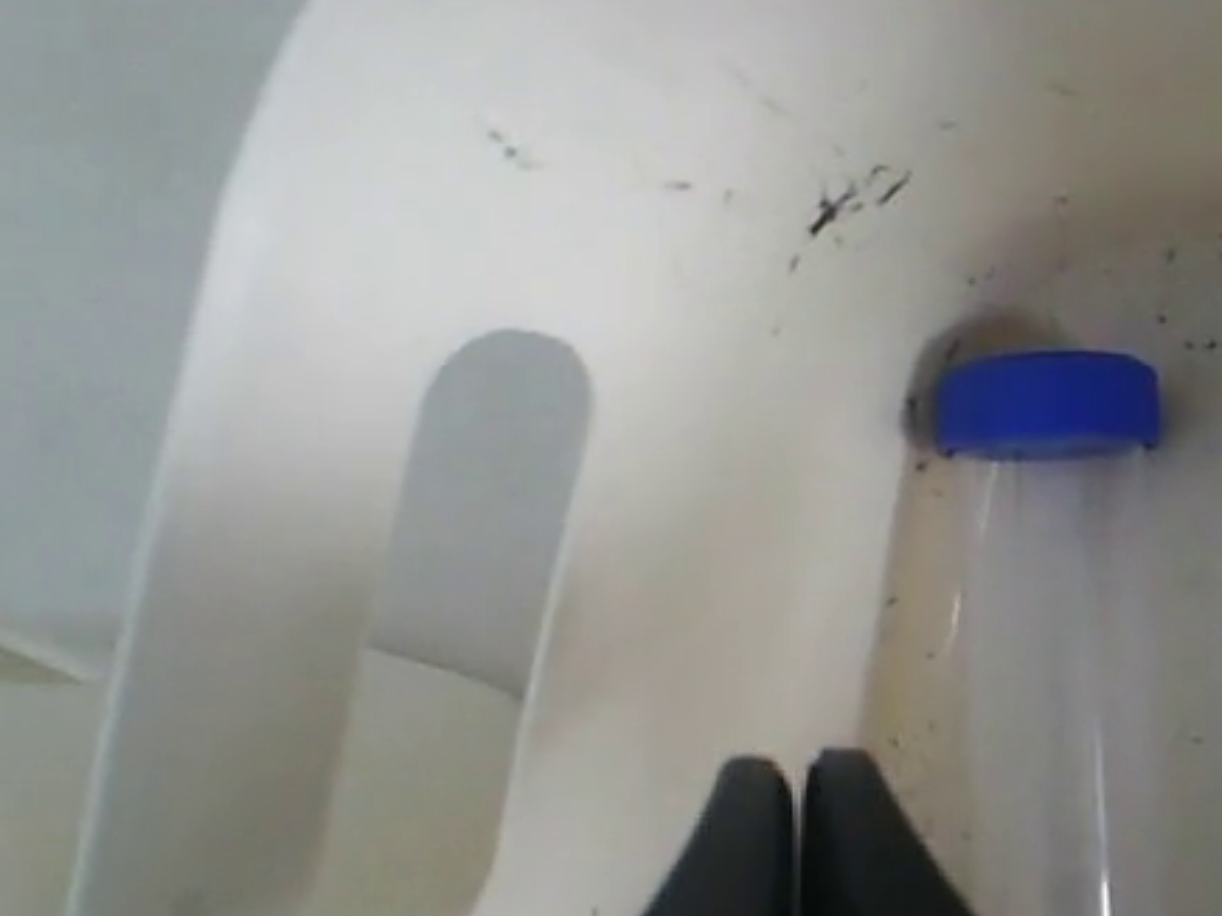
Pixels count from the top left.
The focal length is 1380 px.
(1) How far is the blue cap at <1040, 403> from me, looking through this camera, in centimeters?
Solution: The blue cap at <1040, 403> sits about 20.8 cm away.
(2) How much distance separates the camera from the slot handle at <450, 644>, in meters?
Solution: 0.313 m or so.
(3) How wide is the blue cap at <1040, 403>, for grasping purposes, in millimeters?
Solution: 17 mm, roughly.
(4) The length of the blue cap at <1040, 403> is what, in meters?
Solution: I'd put the blue cap at <1040, 403> at 0.034 m.
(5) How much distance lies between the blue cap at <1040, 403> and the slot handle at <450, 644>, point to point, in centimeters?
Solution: roughly 16.3 cm
